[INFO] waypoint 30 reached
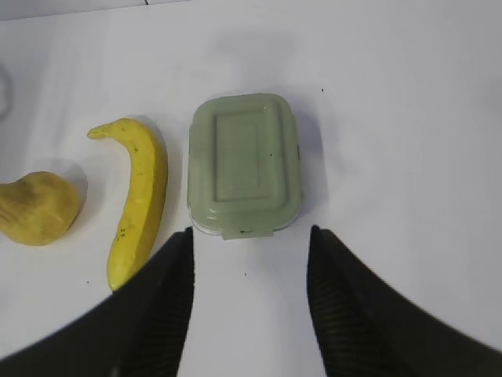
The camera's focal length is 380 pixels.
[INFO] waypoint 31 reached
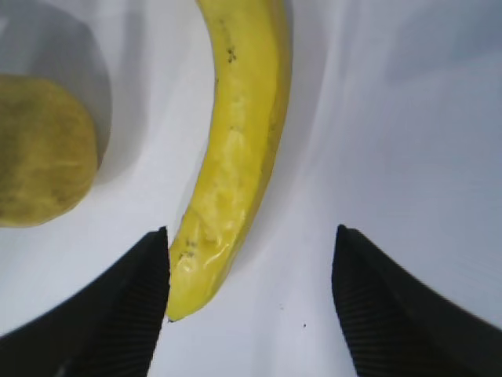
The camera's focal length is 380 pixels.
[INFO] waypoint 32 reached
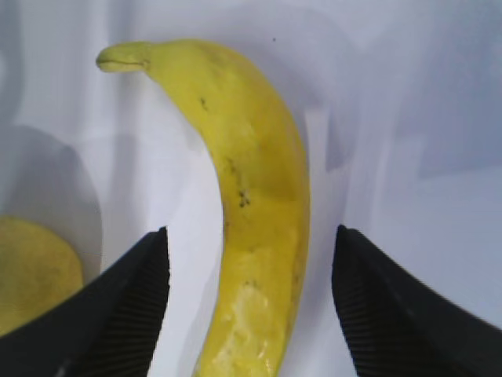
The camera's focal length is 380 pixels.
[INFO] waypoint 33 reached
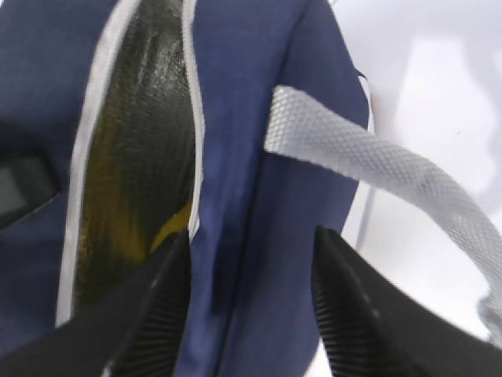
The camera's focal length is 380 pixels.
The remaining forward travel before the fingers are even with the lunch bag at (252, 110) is 0.8 cm.
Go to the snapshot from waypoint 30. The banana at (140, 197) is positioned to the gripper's left.
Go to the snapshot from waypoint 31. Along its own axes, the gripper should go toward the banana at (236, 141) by 0.4 cm to the left and 1.6 cm up.
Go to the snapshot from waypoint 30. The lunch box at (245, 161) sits 24.1 cm from the gripper's fingertips.
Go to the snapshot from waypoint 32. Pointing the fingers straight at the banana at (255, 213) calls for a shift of 0.2 cm to the right and 0.9 cm up.
